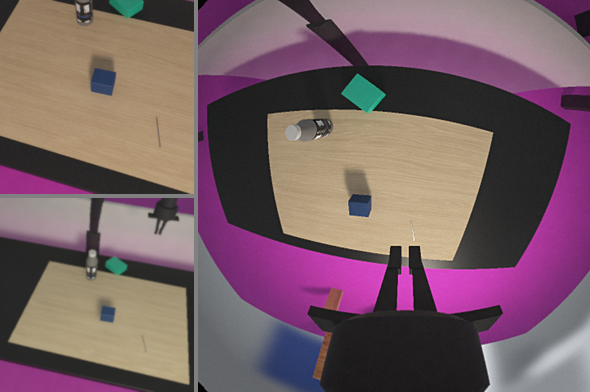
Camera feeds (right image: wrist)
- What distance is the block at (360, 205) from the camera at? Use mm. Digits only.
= 429
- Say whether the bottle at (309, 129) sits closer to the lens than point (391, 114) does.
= yes
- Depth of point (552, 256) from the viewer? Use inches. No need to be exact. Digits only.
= 57
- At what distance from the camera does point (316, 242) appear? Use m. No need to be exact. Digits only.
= 0.57
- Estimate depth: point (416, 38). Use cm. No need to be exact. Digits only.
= 36
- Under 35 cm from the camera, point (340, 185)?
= no
